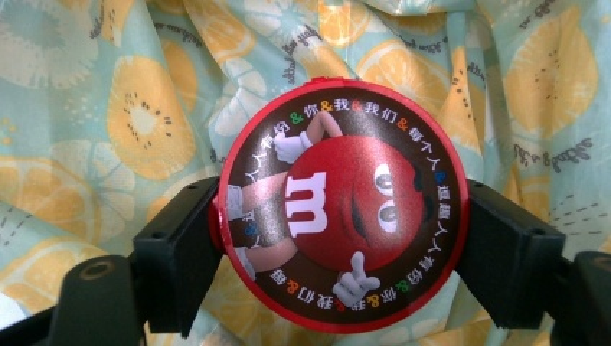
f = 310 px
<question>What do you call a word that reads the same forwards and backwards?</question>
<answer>A word that reads the same in both directions is called a palindrome.</answer>
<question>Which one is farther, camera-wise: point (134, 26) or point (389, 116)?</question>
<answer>Point (134, 26).</answer>
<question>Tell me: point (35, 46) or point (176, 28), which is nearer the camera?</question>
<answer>Point (35, 46).</answer>
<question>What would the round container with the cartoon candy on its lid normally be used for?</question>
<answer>Holding candy</answer>
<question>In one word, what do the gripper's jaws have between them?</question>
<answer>Container</answer>
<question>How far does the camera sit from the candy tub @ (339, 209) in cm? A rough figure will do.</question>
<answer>8 centimeters.</answer>
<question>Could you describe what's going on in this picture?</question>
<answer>A black gripper is closed around a round container with a red rim, seen from above. Its dark lid shows a smiling red cartoon candy character with white gloves, ringed by Chinese characters and colorful ampersands. Underneath is a rumpled light blue cloth printed with citrus and kiwi slices.</answer>
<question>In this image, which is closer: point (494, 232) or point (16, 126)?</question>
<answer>Point (494, 232).</answer>
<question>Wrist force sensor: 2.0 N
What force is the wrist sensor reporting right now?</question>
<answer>2.0 N</answer>
